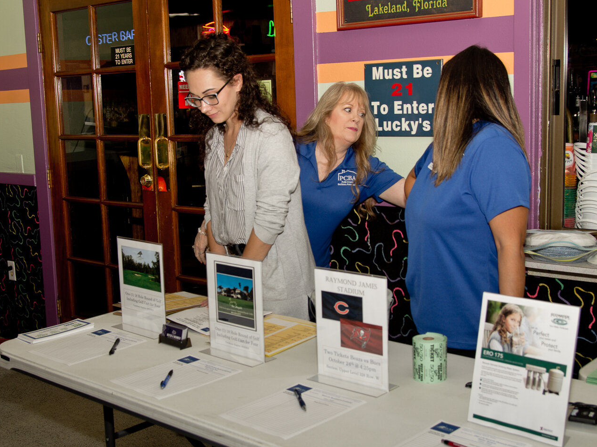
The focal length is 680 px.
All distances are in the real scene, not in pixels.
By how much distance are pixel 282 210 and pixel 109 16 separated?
2.38 m

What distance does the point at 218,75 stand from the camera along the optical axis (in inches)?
98.1

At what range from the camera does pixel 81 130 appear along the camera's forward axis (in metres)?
4.46

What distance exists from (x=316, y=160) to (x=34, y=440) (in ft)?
6.71

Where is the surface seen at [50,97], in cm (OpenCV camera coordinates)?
(-167, -85, 451)

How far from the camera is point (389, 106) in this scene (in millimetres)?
3073

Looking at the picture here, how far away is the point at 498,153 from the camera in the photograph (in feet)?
6.40

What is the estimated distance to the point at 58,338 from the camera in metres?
2.33

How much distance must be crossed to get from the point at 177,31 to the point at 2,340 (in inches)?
111

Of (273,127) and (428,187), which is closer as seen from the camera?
(428,187)

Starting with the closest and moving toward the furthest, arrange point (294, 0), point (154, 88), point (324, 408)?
point (324, 408) → point (294, 0) → point (154, 88)

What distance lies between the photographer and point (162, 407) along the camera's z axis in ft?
5.56

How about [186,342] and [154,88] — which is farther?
[154,88]

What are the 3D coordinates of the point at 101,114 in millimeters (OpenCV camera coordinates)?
(-1273, -703, 4339)

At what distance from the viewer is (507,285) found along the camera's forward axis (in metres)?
2.00

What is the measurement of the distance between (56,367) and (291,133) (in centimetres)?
131

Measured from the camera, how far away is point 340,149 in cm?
288

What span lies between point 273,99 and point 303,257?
1.15 m

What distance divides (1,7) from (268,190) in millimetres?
3306

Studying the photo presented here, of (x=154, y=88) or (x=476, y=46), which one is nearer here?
(x=476, y=46)

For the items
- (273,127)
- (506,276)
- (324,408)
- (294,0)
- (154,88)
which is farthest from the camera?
(154,88)

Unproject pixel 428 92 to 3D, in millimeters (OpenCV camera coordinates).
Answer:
(560, -566, 2964)

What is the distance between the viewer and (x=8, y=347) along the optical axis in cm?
224
